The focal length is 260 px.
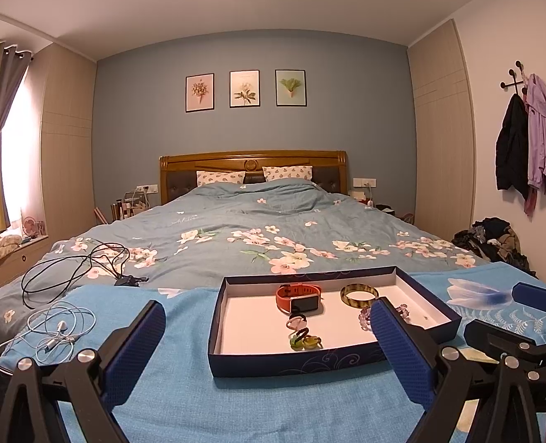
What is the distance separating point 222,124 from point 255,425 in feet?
8.05

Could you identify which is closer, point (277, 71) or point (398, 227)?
point (398, 227)

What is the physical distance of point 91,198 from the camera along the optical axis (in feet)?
7.64

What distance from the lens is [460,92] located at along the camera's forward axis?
1522mm

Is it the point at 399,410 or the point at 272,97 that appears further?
the point at 272,97

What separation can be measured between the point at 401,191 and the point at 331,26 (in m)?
1.90

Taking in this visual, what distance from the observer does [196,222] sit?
107.9 cm

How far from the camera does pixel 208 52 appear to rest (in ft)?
7.01

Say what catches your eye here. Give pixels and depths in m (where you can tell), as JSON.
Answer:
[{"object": "dark blue shallow box", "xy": [289, 366], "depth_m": 0.218}, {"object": "black cable", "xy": [74, 268]}, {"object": "gold-green bangle", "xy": [359, 294]}, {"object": "orange-strapped watch", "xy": [300, 298], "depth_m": 0.331}]

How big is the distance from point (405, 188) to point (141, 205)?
2.76 metres

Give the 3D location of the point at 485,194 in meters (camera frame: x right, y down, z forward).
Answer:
(1.631, -0.219, 1.444)

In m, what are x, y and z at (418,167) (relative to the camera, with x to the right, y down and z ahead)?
(1.570, -0.587, 2.397)

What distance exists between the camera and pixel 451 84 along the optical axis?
63.27 inches

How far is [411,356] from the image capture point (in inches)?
2.57

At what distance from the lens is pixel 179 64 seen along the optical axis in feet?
7.05

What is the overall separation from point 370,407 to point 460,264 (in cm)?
71.3

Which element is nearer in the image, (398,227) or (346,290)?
(346,290)

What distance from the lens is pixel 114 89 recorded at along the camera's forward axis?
2.16m
